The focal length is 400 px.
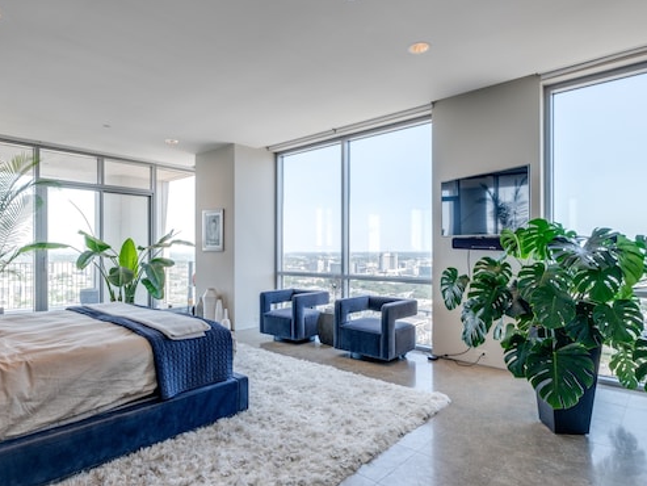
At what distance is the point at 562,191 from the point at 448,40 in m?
1.85

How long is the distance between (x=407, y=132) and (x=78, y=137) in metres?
4.51

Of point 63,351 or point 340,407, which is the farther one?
point 340,407

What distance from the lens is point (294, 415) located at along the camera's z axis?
9.28ft

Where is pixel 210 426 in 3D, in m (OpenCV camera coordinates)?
(-0.76, 1.22, 2.62)

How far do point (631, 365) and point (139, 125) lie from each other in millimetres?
5529

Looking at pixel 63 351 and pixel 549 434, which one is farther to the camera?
pixel 549 434

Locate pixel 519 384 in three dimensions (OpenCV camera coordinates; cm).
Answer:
(174, 126, 361)

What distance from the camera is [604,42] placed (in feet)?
10.8

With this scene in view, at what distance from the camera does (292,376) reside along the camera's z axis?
3.70 m

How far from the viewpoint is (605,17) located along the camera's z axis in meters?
2.94

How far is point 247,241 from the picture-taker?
614cm

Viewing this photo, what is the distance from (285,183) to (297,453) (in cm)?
478

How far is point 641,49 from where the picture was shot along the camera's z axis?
3.42 m

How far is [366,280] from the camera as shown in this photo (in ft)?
17.7

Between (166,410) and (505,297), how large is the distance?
7.77 feet

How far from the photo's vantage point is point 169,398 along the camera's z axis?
2443 millimetres

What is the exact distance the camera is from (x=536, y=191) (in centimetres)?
387

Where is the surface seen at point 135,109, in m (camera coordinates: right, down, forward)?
(-2.16, -1.53, 4.57)

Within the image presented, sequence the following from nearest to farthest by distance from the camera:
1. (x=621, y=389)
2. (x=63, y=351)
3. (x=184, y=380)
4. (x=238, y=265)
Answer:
1. (x=63, y=351)
2. (x=184, y=380)
3. (x=621, y=389)
4. (x=238, y=265)

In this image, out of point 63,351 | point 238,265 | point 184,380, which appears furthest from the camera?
point 238,265

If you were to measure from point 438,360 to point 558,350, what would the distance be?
1935 mm

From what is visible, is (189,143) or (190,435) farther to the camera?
(189,143)
